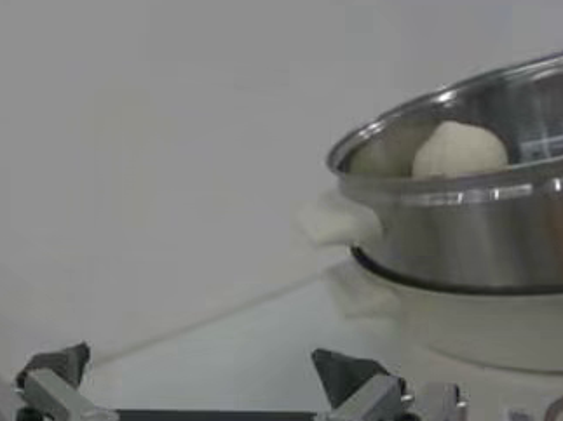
<question>Work out how far point (541,218) is from the camera's viewpoint. In millimetres, please. Roughly is fine. Number only.</question>
<answer>328</answer>
<question>For this image, is the camera closer to point (206,275) or not, when compared with point (255,399)? (yes/no)</question>
<answer>no</answer>
<question>What's the depth to point (199,230), in millimetres? Roughly is fine. Number only.</question>
<answer>731</answer>
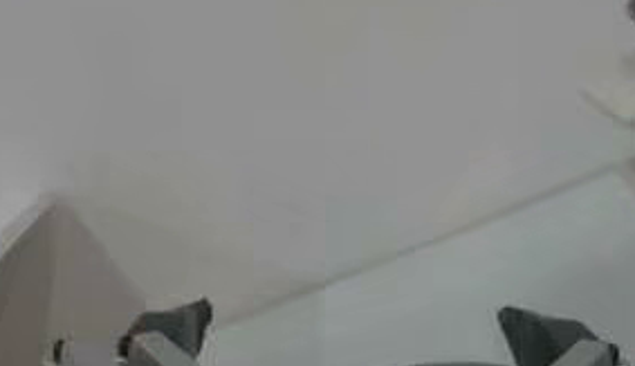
<question>Work out how far point (319,207) is from the camera's viewpoint. In millimetres, please. Roughly is fine. Number only.</question>
<answer>746</answer>
<question>For this image, is the camera closer to point (418,322) or not, when compared with point (308,279)? (yes/no)</question>
<answer>yes</answer>
<question>What's the depth to point (548,95), in millimetres? Roughly is fine. Number only.</question>
<answer>706</answer>
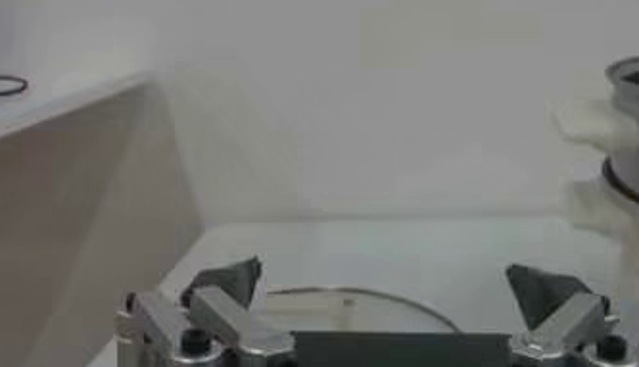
<question>Work out how far point (62,243) is from the camera's viewpoint. In millimetres, please. Roughly is fine. Number only.</question>
<answer>912</answer>
<question>What's the depth to point (559,175), in millimetres? Roughly is fine. Number only.</question>
<answer>750</answer>
